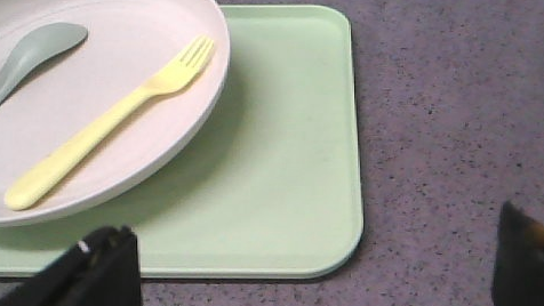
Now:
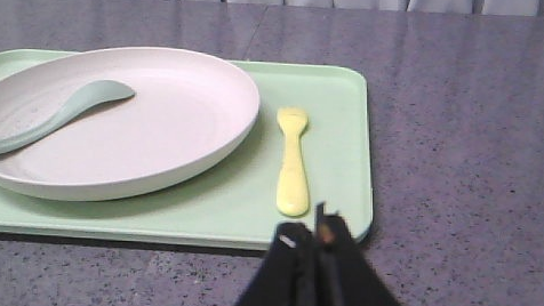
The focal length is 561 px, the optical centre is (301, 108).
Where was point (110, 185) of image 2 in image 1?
[57, 215]
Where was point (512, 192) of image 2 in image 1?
[519, 166]
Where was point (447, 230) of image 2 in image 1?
[447, 226]
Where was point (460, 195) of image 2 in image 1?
[460, 176]
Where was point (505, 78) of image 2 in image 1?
[508, 1]
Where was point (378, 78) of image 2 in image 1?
[364, 12]
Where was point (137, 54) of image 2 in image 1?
[82, 9]
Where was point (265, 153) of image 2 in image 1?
[239, 133]
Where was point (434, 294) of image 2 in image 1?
out of view
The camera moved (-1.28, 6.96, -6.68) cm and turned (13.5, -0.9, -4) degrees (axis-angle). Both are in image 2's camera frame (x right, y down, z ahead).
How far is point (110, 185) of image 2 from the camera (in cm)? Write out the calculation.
Match in image 1: (57, 215)
Lens distortion: small
With the camera's turn undone = (57, 215) rotated by (-13.5, 0.9, 4) degrees = (38, 341)
Parallax in y = 341 − 185 = 156 px
Pixels from centre = 341 − 108 = 233 px
Depth = (focal length × move down − pixels from centre × move ahead) ÷ parallax = (561 × 6.96 − 233 × (-6.68)) ÷ 156 = (3904.56 − (-1556.44)) ÷ 156 = 5461 ÷ 156 = 35.0 cm
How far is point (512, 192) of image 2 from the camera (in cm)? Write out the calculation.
Match in image 1: (519, 166)
Lens distortion: small
With the camera's turn undone = (519, 166) rotated by (-13.5, 0.9, 4) degrees = (533, 323)
Parallax in y = 323 − 192 = 131 px
Pixels from centre = 323 − 108 = 215 px
Depth = (focal length × move down − pixels from centre × move ahead) ÷ parallax = (561 × 6.96 − 215 × (-6.68)) ÷ 131 = (3904.56 − (-1436.2)) ÷ 131 = 5340.76 ÷ 131 = 40.8 cm
